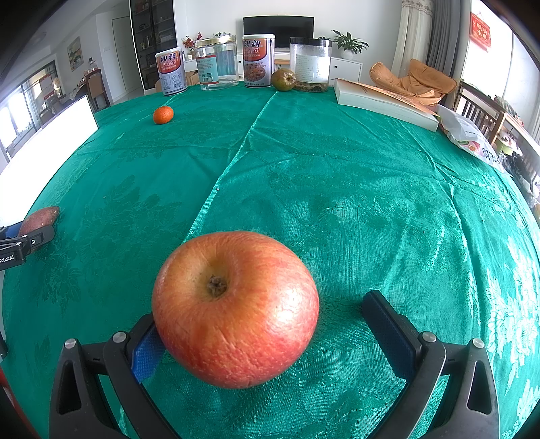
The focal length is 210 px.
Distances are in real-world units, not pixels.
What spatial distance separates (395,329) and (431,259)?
0.290ft

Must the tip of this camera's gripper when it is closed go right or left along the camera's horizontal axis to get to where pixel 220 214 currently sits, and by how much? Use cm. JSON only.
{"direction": "left", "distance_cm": 3.9}

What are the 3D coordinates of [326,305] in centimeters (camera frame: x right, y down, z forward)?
(3.0, 4.1, 10.9)

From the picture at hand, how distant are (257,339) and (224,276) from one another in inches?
1.02

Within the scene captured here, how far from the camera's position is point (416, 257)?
0.409ft

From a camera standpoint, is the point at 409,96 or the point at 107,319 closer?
the point at 107,319

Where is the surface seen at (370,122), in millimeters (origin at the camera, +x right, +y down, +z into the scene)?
(144, -164, 254)

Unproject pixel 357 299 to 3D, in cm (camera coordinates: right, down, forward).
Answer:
(4.9, 3.9, 11.0)

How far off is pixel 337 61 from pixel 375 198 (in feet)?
8.611

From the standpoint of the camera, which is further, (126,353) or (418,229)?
(418,229)

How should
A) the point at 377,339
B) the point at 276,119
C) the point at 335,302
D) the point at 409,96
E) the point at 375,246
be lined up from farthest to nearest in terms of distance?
the point at 409,96, the point at 276,119, the point at 375,246, the point at 335,302, the point at 377,339

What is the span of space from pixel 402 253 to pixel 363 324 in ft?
0.198

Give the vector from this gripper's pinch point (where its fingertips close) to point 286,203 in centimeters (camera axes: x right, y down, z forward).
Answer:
(0.8, -5.9, 2.5)

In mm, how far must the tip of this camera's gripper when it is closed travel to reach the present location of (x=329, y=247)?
45

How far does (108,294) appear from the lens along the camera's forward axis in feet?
0.353

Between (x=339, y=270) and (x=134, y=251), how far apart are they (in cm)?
14.3

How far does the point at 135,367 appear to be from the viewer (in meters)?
0.052

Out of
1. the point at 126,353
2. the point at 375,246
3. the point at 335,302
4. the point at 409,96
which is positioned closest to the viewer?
the point at 126,353

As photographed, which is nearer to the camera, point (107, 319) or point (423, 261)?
point (107, 319)

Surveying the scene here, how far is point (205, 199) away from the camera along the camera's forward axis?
0.515 feet

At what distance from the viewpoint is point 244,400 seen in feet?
0.257

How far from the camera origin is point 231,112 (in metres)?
0.264

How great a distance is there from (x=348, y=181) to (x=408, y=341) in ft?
0.459

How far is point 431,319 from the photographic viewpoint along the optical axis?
97mm

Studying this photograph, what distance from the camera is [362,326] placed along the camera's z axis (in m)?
0.101

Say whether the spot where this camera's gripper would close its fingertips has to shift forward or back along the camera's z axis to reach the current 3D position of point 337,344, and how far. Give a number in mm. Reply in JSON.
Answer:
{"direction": "back", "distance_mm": 34}

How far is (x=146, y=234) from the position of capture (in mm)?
138
